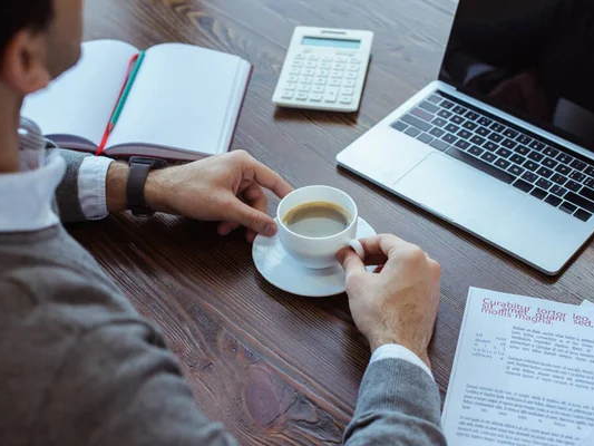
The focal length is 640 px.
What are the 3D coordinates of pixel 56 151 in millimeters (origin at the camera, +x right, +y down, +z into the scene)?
(-341, -102, 899)

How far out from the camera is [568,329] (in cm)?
80

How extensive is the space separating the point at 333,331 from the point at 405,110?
0.47 m

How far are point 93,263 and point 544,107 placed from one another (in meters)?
0.75

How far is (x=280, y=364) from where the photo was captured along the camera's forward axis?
796mm

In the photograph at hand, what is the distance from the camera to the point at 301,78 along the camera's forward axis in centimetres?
119

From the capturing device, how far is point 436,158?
1.03 m

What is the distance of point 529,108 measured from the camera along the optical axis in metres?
1.04

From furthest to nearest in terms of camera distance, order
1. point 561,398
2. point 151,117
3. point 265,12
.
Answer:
point 265,12 → point 151,117 → point 561,398

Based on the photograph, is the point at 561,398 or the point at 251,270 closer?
the point at 561,398

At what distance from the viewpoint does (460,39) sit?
1.09m

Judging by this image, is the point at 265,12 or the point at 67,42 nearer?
the point at 67,42

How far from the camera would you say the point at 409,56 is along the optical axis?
126cm

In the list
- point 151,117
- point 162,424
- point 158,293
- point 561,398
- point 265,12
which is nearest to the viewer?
point 162,424

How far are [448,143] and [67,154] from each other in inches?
24.1

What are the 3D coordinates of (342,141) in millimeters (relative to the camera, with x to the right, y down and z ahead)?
(78, -140, 1091)

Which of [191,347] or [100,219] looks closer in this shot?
[191,347]

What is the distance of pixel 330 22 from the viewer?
1.34 metres

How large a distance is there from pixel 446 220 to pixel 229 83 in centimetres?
49

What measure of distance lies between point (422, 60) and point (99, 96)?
0.61 m

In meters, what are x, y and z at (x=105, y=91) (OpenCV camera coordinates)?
(-0.34, -0.24, 1.14)

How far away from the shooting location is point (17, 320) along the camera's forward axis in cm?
55

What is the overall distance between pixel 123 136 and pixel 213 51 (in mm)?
281
